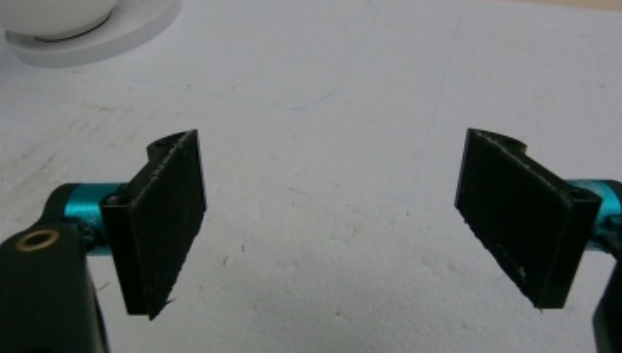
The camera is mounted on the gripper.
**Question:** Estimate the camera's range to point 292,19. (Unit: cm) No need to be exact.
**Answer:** 34 cm

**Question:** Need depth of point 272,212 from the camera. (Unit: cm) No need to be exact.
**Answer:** 20 cm

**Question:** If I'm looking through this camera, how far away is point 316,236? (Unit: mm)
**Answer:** 190 mm

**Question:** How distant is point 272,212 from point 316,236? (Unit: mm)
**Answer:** 29 mm

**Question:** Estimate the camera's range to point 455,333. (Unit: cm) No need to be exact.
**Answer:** 15 cm

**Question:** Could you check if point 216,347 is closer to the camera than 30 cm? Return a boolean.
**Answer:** true

